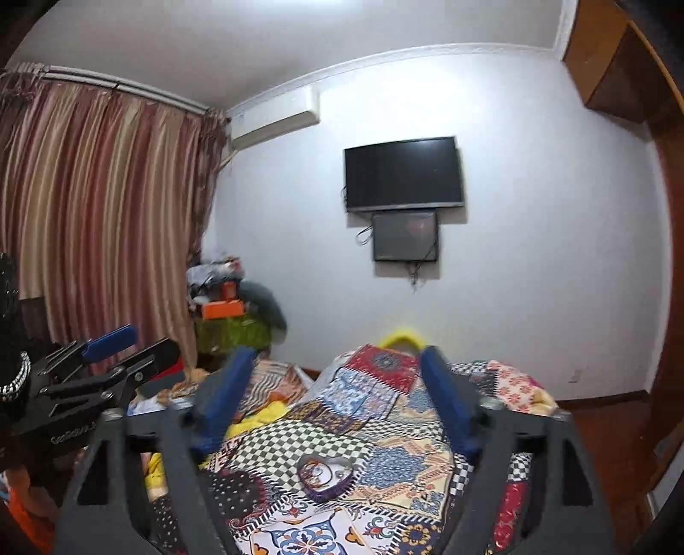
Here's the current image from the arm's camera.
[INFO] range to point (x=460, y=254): 139.5 centimetres
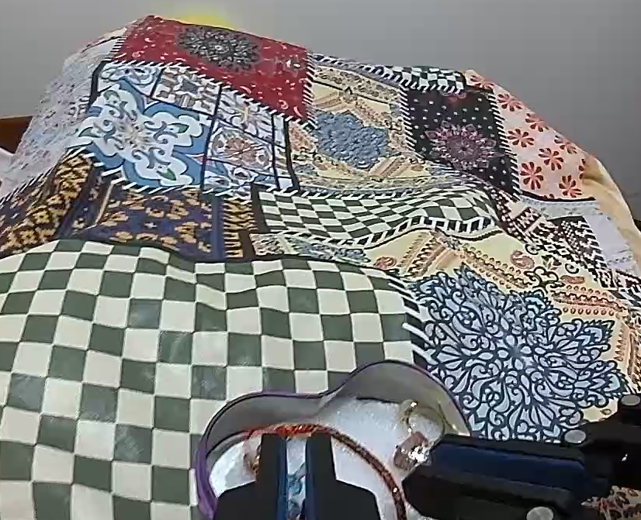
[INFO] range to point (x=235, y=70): 56.3 centimetres
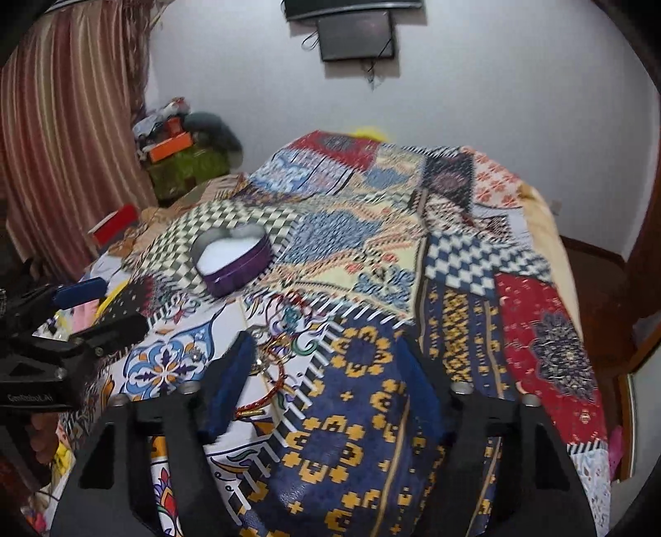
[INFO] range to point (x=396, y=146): 66.3 centimetres
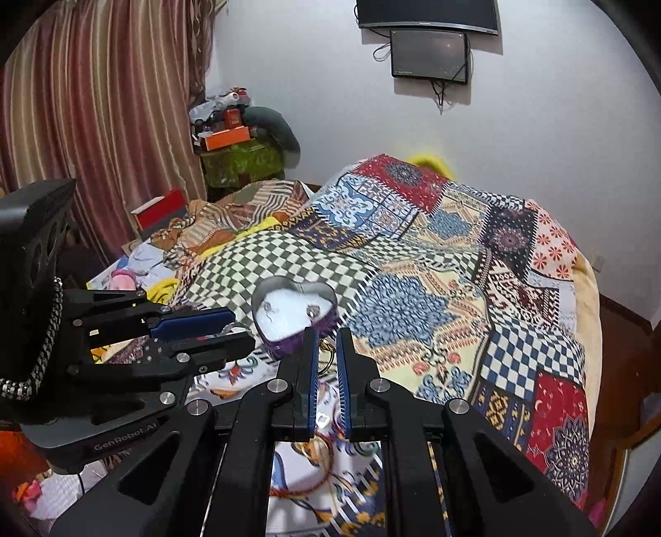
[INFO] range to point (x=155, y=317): 13.4 centimetres
